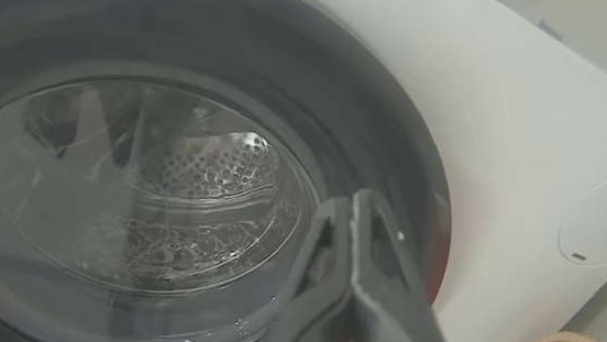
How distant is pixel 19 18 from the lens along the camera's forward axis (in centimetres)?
32.7

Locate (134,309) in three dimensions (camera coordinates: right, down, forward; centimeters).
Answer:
(-15.9, 13.0, 52.6)

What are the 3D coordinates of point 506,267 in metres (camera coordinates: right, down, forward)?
(0.206, 0.099, 0.540)

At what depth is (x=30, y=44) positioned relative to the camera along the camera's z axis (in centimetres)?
34.4

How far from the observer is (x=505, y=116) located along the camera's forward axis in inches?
16.99

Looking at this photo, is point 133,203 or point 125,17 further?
point 133,203

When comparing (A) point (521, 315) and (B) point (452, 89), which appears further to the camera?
(A) point (521, 315)

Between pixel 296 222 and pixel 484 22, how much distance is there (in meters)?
0.252

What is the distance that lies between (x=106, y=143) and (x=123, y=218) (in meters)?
0.081

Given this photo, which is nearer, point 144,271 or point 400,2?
point 400,2

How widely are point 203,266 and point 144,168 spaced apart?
0.119 metres

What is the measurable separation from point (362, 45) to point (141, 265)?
31.5cm

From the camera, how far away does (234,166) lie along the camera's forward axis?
1.606 ft

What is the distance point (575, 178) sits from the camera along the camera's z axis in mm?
488

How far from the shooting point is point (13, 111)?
40.5cm

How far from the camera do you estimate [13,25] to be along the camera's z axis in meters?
0.331

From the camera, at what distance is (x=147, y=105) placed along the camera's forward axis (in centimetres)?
44.2

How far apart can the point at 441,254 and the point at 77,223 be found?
0.317 m

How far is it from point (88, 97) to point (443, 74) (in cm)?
27.0

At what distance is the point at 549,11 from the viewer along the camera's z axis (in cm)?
83.0

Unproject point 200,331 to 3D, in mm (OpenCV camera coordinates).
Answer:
(-99, 155, 536)
